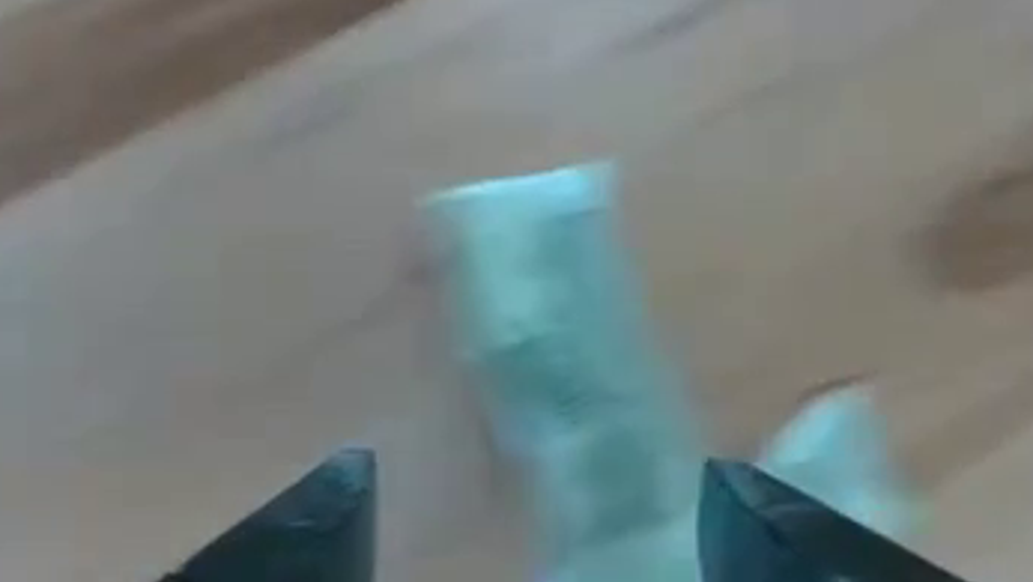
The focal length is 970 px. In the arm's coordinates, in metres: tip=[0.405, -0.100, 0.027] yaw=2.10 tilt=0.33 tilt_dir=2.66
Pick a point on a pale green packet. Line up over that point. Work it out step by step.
Pale green packet: pixel (586, 404)
Going straight down, the gripper lands at: (485, 447)
Error right in the picture ≈ 0.015 m
Error up in the picture ≈ 0.005 m
Picture right, in the arm's axes = (cos(yaw), sin(yaw)) = (cos(2.10), sin(2.10)) = (-0.505, 0.863)
Picture up, in the arm's axes = (-sin(yaw), cos(yaw)) = (-0.863, -0.505)
Move = error right × picture right + error up × picture up = 0.015 × (-0.505, 0.863) + 0.005 × (-0.863, -0.505) = (-0.012, 0.010) m
New position = tip + move = (0.405, -0.100) + (-0.012, 0.010) = (0.393, -0.090) m
Length of the move = √((-0.012)² + 0.010²) = 0.016 m
Lined up to begin with (within 0.02 m)? 0.016 < 0.02, so yes
